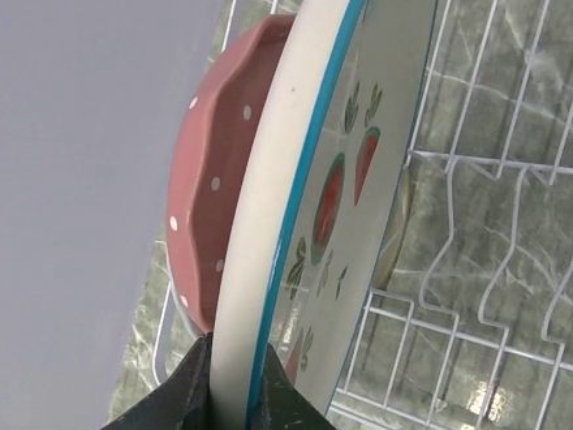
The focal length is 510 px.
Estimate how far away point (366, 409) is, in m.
0.375
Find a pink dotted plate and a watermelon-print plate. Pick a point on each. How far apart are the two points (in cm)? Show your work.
Pink dotted plate: at (219, 125), depth ≈ 21.9 cm
Watermelon-print plate: at (344, 192), depth ≈ 20.8 cm
Gap in the image plane ≈ 6.0 cm
Depth gap = 21.9 - 20.8 = 1.1 cm
Distance = sqrt(gap in the image plane^2 + depth gap^2) = sqrt(6.0^2 + 1.1^2) = 6.1 cm
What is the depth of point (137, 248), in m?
0.476
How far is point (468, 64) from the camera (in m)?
0.345
